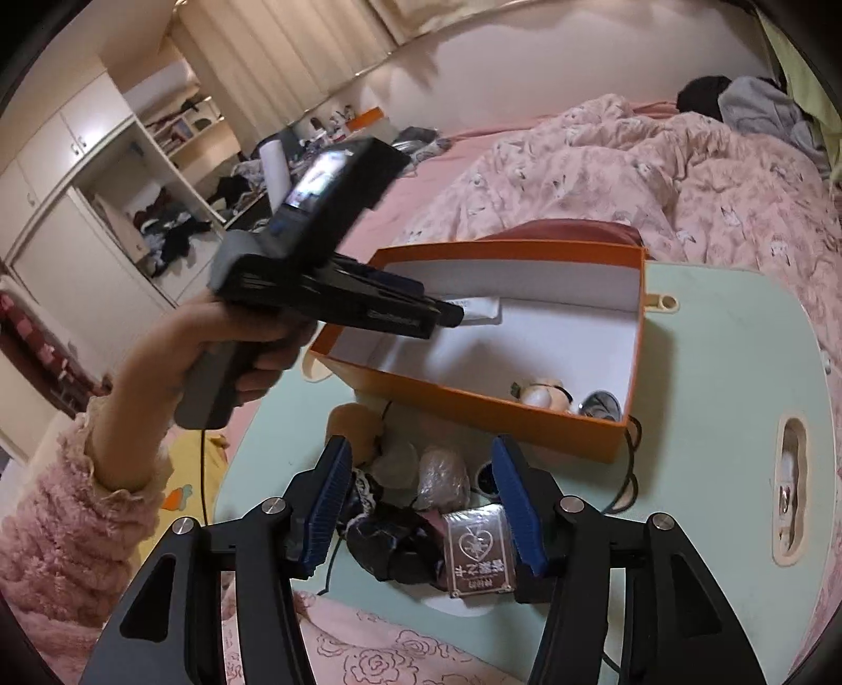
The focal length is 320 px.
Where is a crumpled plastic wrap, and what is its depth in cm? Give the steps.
Pixel: (443, 475)
Endpoints: (418, 477), (470, 482)
Apparent size = sqrt((470 - 418)^2 + (482 - 477)^2) = 52 px
Actual size: about 3.6 cm
Distance = focal length * actual size / apparent size = 320 * 3.6 / 52 = 22.2 cm
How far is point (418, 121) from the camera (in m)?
1.329
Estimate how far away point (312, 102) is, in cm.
134.9
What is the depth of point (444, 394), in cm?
19.3
